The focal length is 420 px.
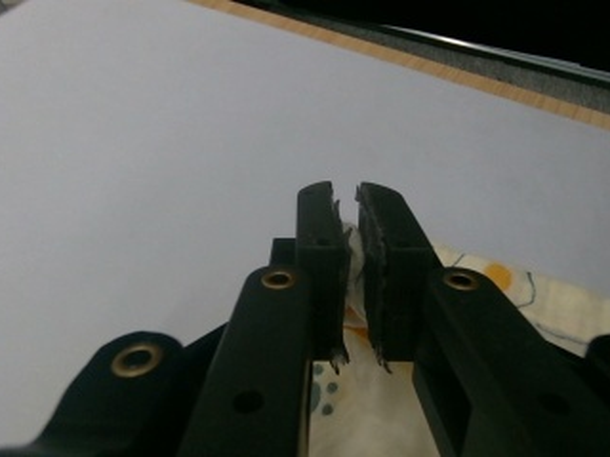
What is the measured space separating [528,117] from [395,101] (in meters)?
0.068

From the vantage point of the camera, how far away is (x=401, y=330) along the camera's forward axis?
0.084 metres

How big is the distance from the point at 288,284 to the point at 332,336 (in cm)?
1.9

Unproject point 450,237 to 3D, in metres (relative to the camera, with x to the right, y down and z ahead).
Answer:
(0.060, 0.004, 0.169)

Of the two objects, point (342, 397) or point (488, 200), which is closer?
point (342, 397)

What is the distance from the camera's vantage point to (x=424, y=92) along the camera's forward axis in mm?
217

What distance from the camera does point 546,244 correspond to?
16.7 cm

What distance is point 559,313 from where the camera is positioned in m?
0.142

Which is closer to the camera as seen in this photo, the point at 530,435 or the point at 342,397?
the point at 530,435

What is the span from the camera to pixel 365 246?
0.099 metres

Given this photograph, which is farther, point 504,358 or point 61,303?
point 61,303

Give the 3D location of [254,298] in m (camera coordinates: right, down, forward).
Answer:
(-0.009, 0.012, 0.072)

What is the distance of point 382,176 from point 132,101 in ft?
0.450

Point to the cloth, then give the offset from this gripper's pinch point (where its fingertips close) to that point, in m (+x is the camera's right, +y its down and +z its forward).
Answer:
(570, 303), offset (0.087, 0.032, 0.037)

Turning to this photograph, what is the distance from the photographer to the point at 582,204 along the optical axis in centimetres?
17.6

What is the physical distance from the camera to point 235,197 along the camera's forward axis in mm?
183

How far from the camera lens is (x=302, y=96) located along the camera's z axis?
218mm

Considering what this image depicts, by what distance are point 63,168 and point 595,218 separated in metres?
0.240
